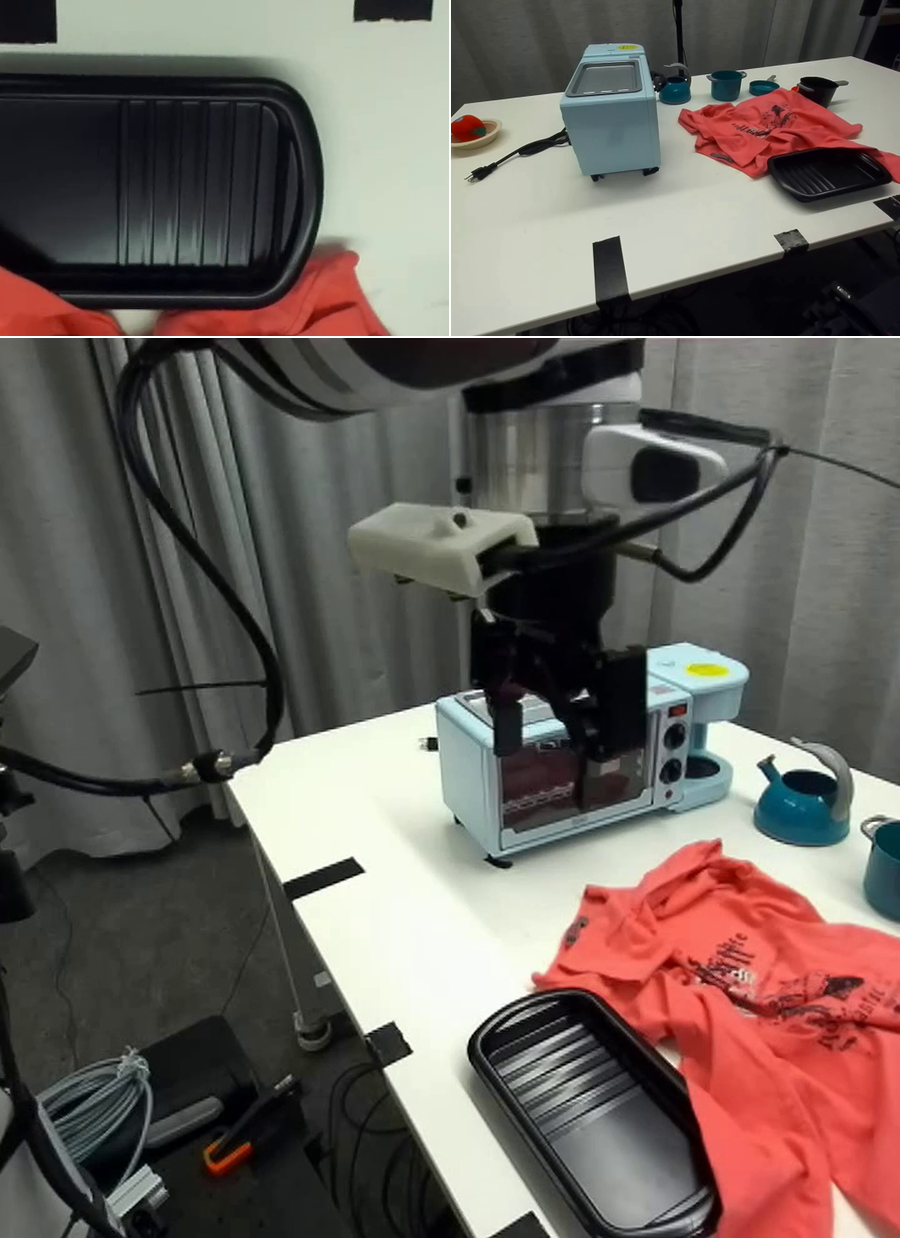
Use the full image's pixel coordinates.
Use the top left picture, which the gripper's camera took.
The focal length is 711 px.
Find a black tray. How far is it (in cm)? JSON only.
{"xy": [50, 180], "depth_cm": 47.4}
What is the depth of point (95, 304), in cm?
47.6
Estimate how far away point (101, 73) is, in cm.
46.0
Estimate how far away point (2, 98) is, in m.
0.443
